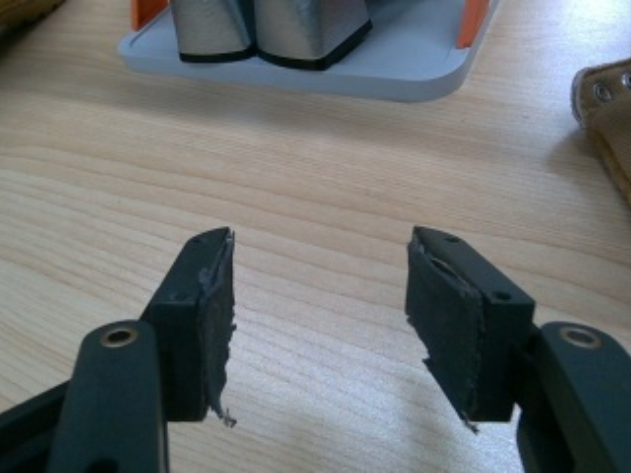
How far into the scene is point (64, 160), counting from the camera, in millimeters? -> 244 mm
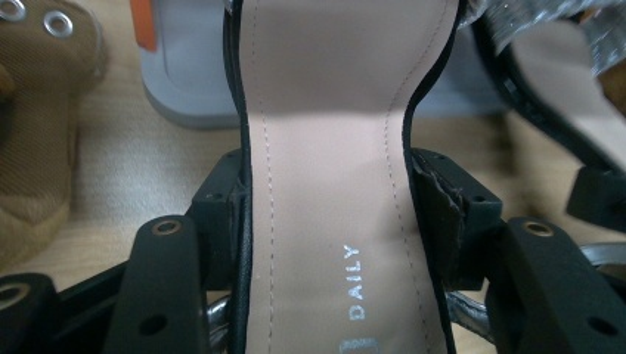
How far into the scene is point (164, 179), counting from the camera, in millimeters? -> 132 mm
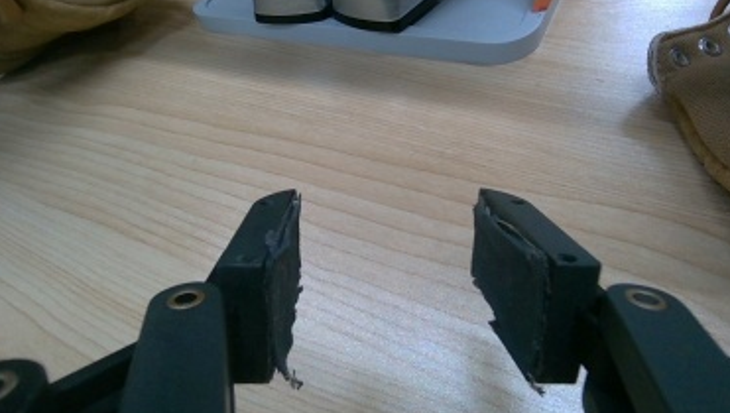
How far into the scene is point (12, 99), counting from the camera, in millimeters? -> 299 mm
